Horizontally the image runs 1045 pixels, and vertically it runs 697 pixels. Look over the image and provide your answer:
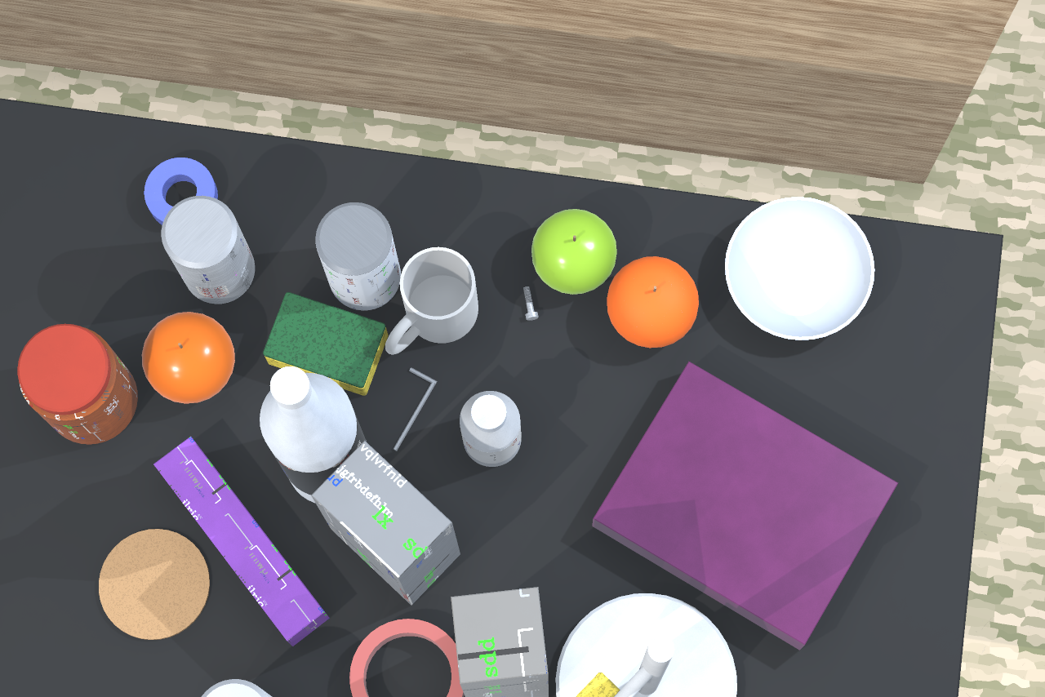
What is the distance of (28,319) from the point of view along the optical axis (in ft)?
6.484

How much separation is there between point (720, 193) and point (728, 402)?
33.03 inches

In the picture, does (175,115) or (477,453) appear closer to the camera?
(477,453)

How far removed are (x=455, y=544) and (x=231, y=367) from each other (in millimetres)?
259

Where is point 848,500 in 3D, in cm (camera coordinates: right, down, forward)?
(28.4, 13.2, 188.4)

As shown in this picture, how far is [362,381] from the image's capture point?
192.0 cm

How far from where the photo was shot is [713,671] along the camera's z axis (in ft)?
6.152

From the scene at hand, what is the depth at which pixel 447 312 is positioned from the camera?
1968mm

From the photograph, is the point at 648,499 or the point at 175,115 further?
the point at 175,115

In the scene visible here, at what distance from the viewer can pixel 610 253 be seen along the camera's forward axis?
6.324 ft

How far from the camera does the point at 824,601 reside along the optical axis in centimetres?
186.2

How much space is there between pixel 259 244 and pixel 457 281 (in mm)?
187

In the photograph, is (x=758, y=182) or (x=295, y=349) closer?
(x=295, y=349)

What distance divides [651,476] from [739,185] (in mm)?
891

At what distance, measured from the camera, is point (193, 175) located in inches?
78.29

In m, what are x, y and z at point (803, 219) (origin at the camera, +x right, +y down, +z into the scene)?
(0.256, -0.117, 1.972)

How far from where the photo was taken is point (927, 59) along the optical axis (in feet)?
7.643
